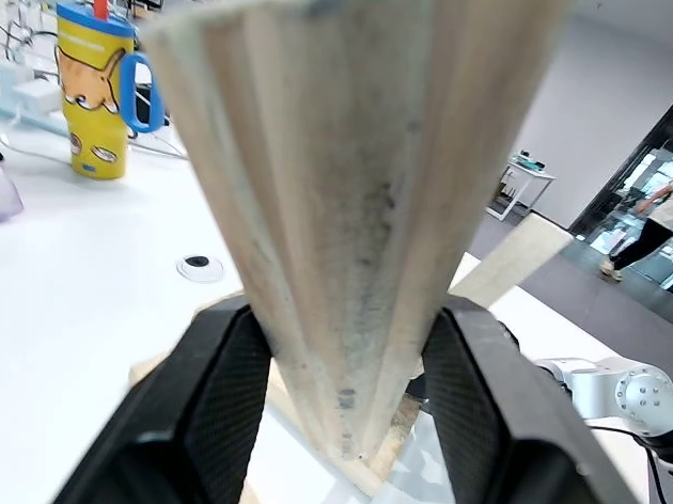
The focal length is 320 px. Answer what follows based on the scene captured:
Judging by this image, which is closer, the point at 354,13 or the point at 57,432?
the point at 354,13

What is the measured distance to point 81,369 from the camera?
0.265m

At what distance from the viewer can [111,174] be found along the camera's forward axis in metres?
0.518

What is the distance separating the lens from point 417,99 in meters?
0.041

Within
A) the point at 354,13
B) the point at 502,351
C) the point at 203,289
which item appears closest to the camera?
the point at 354,13

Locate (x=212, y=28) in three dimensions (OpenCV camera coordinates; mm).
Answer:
(-14, -25, 39)

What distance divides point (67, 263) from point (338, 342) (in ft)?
1.323

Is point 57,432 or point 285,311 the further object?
point 57,432

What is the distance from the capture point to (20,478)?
0.193 meters

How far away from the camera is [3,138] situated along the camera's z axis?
511mm

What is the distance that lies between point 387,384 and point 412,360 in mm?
12

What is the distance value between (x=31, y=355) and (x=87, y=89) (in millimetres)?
353

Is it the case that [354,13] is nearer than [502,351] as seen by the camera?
Yes

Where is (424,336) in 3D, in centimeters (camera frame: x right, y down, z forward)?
(2.2, 2.1, 7.9)

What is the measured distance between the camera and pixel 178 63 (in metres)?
0.042

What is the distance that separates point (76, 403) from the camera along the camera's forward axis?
243mm

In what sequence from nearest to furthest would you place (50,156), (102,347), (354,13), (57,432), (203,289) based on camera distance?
(354,13) < (57,432) < (102,347) < (203,289) < (50,156)

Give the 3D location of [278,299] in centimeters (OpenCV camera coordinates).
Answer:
(-1.2, 1.0, 6.6)

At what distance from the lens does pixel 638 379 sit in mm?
289

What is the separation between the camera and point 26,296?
303 mm

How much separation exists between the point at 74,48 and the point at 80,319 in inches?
13.44

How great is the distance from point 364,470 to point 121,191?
1.666 feet

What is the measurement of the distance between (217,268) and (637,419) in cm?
48.3
